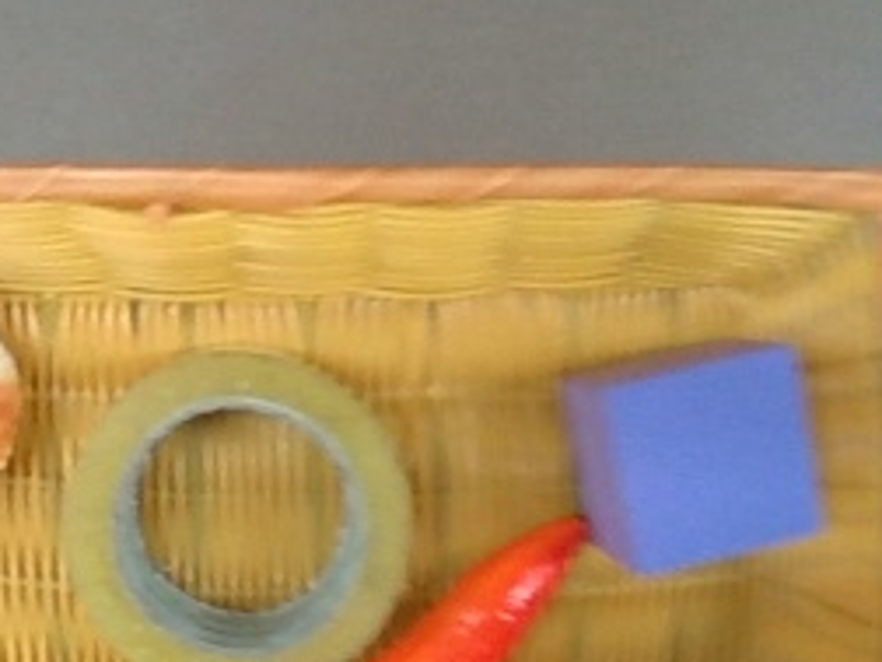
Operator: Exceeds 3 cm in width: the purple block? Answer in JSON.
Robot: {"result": true}
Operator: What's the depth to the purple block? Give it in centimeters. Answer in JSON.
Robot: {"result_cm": 41.6}
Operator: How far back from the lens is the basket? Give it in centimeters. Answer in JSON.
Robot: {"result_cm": 46.7}
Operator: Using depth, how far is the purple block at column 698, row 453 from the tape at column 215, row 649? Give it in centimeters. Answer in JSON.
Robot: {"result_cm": 16.4}
